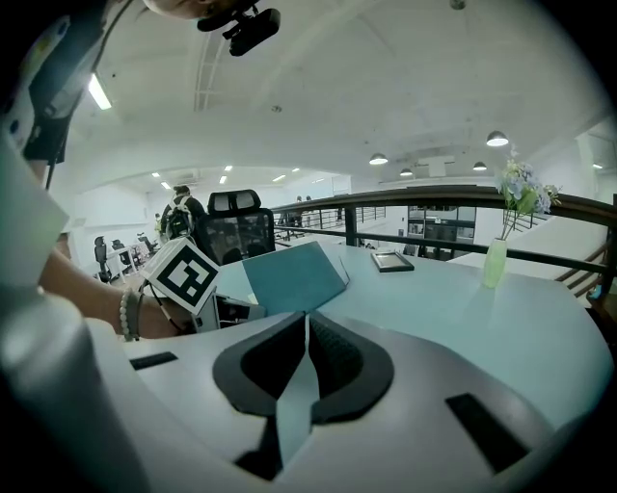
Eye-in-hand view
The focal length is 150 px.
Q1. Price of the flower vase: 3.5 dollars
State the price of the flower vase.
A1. 3.5 dollars

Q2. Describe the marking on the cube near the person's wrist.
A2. A black and white square marker pattern

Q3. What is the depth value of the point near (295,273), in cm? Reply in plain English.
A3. 32.2 centimetres from the camera.

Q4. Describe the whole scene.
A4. A wide fisheye view shows a gripper over a pale table in a bright, open indoor space. On the table are a teal folder-like object, a small dark-framed item and a green vase of flowers, with someone's arm at the left. Behind it are a dark railing, a mesh-backed chair and a person with a backpack.

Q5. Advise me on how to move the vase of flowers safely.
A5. Grip the vase gently around its body and keep it upright so it doesn't tip over.

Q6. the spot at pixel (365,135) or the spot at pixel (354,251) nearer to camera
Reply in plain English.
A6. The spot at pixel (354,251) is nearer.

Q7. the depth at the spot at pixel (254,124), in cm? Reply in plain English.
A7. Roughly 246.5 centimetres from the viewpoint.

